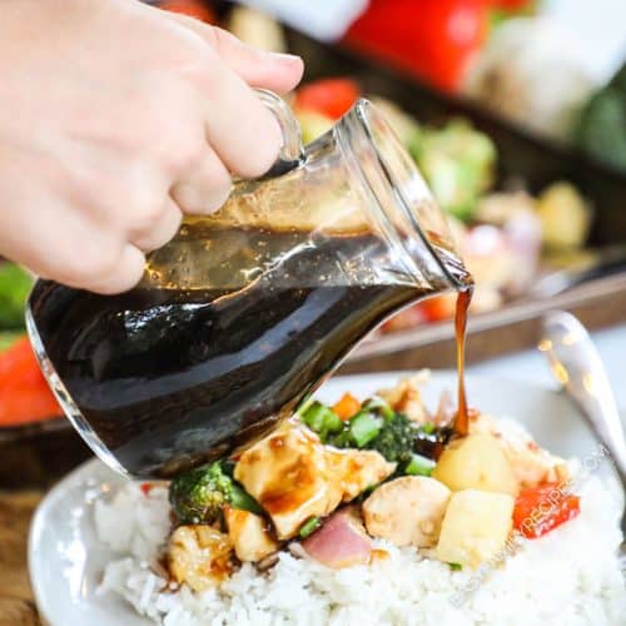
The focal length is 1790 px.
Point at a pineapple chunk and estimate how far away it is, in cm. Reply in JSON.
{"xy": [475, 527], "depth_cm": 51.4}
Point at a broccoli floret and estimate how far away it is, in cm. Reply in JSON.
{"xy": [208, 495], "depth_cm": 52.5}
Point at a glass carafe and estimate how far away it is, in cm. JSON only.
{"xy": [248, 303], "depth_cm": 47.4}
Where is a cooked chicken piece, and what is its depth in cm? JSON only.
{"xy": [304, 476], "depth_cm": 52.0}
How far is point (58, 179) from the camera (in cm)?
41.4
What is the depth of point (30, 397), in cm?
66.8
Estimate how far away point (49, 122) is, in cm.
41.1
